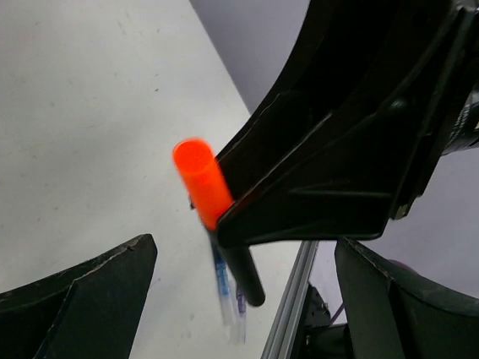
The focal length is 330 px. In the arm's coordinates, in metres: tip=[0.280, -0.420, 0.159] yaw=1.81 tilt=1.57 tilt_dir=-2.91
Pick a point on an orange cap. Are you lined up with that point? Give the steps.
Orange cap: pixel (197, 165)
Going straight down, the gripper lands at: (243, 243)
Gap right in the image ~ -0.042 m
Gap up in the image ~ 0.010 m
Image right, in the arm's axes = (cos(yaw), sin(yaw)) = (cos(1.81), sin(1.81)) = (-0.237, 0.972)
Image up, in the arm's axes = (-sin(yaw), cos(yaw)) = (-0.972, -0.237)
Move = gap right * image right + gap up * image up = -0.042 * (-0.237, 0.972) + 0.010 * (-0.972, -0.237) = (0.000, -0.043) m
Goal = tip + move = (0.280, -0.420) + (0.000, -0.043) = (0.280, -0.463) m
Distance to move = sqrt(0.000**2 + (-0.043)**2) = 0.043 m
Lined up (within 0.02 m)? 0.043 >= 0.02, so no
